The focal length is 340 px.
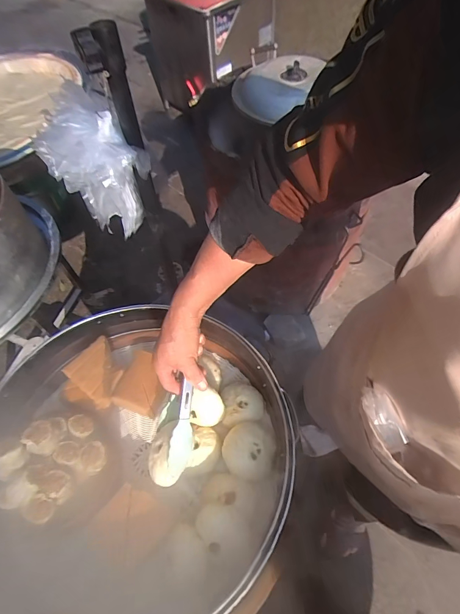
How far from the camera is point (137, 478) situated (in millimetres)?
621

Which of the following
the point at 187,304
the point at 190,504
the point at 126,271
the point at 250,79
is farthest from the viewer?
the point at 126,271

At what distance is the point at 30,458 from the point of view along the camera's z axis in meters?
0.55

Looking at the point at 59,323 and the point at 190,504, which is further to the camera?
the point at 59,323

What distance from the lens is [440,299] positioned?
8.78 inches

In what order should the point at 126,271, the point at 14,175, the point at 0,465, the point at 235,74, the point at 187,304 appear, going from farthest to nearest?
the point at 126,271 → the point at 14,175 → the point at 235,74 → the point at 0,465 → the point at 187,304

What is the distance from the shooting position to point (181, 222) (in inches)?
66.64

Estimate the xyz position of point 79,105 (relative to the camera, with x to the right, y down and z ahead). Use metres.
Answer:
(-0.263, -0.351, 0.598)

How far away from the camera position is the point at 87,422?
1.980ft

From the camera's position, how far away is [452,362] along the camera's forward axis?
0.776 ft

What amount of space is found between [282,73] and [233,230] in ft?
2.24

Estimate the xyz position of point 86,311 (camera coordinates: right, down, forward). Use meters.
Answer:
(-0.610, 0.019, 1.460)

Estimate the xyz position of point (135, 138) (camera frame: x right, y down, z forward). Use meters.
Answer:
(-0.169, -0.303, 0.618)

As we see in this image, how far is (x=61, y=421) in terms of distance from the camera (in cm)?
59.9

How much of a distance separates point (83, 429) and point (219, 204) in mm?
701

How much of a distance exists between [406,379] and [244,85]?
841 millimetres

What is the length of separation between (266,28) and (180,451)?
210.0 cm

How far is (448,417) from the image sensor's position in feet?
0.90

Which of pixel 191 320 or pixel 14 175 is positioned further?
pixel 14 175

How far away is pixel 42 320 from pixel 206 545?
2.024ft

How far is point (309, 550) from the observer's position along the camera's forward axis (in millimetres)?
940

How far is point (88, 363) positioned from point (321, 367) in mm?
443
